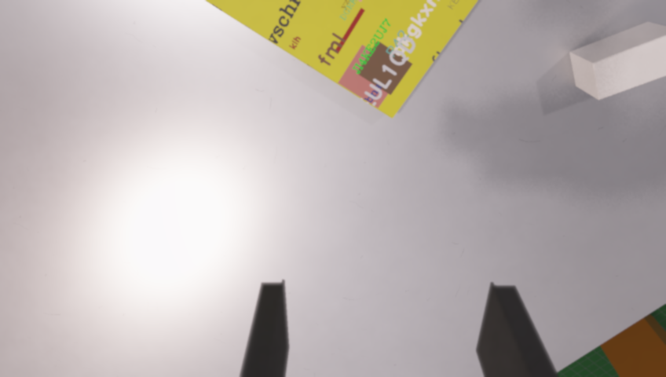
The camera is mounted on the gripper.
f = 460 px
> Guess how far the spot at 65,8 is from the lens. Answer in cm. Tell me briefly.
Close to 30.6 centimeters.
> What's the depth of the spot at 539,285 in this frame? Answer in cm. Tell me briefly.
Estimated at 40.1 centimeters.
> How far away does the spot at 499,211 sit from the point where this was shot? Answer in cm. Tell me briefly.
I'd say 36.8 centimeters.
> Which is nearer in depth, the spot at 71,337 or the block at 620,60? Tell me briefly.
The block at 620,60, I think.
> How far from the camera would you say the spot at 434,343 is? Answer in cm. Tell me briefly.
Roughly 43.7 centimeters from the viewpoint.
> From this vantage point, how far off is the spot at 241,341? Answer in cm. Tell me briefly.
Its depth is about 44.3 centimeters.
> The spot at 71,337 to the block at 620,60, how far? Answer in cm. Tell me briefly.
Straight line: 51.2 centimeters.
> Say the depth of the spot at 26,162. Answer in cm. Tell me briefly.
It's 36.0 centimeters away.
